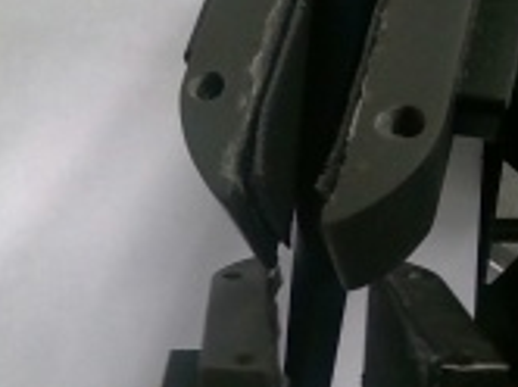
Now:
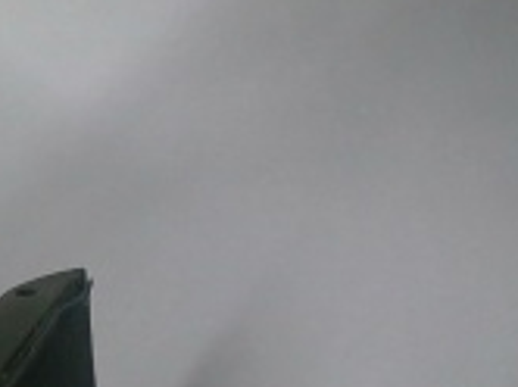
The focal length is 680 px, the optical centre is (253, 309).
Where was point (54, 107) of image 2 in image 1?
out of view
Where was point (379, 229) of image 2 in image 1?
out of view
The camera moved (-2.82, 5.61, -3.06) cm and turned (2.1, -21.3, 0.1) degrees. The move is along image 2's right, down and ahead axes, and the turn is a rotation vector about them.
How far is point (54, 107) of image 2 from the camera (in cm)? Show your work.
Match in image 1: out of view, so can't triangulate
Depth ≈ 18.5 cm
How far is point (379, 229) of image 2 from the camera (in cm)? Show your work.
Match in image 1: out of view, so can't triangulate
Depth ≈ 18.8 cm
